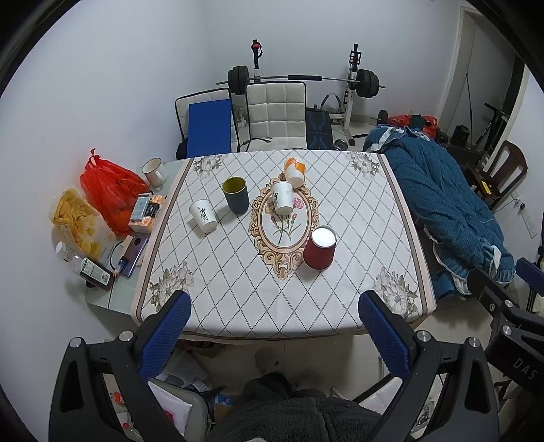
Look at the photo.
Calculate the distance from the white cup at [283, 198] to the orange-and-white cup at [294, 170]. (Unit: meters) 0.117 m.
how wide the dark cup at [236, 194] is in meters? 0.066 m.
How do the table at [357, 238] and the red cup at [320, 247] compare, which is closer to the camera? The red cup.
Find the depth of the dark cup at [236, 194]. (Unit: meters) 0.561 m.
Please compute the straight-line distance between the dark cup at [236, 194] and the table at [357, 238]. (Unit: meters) 0.369 m.
